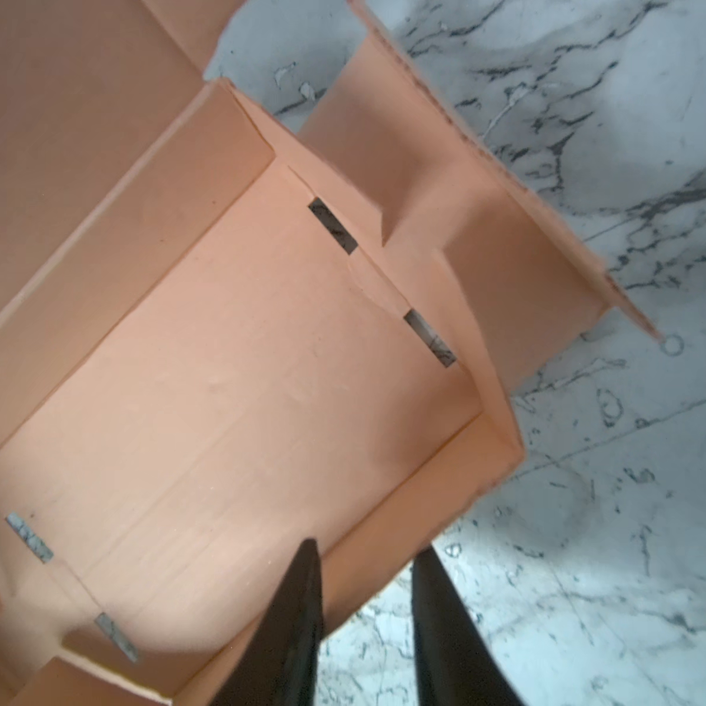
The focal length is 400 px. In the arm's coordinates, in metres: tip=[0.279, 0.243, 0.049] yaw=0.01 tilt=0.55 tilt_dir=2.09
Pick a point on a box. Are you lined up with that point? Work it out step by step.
Box: pixel (181, 336)
Where the gripper would land: (371, 568)
Error right in the image ~ -0.077 m
Error up in the image ~ 0.052 m
Image right, in the arm's axes = (cos(yaw), sin(yaw)) = (cos(0.01), sin(0.01)) = (1.000, 0.010)
Image up, in the arm's axes = (-sin(yaw), cos(yaw)) = (-0.010, 1.000)
Move = error right * image right + error up * image up = -0.077 * (1.000, 0.010) + 0.052 * (-0.010, 1.000) = (-0.078, 0.051) m
Goal = tip + move = (0.279, 0.243) + (-0.078, 0.051) = (0.201, 0.294) m
Distance to move = sqrt((-0.078)**2 + 0.051**2) = 0.093 m
Lined up (within 0.02 m)? 0.093 >= 0.02, so no
